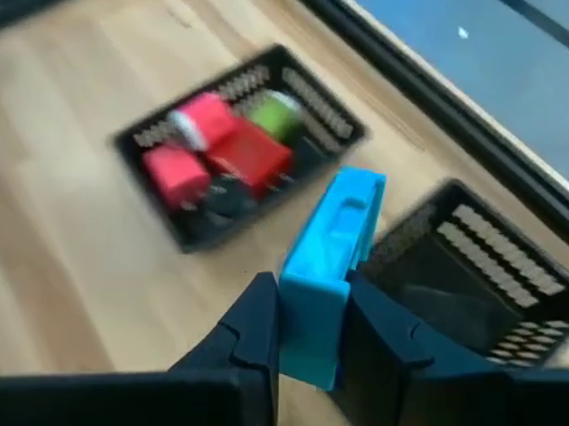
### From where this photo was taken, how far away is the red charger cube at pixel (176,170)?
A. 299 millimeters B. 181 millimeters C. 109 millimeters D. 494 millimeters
A.

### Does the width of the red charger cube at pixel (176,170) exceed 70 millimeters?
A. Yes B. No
B.

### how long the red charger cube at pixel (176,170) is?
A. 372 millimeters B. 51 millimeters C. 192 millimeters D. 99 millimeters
B.

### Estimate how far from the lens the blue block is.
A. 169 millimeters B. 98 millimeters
B.

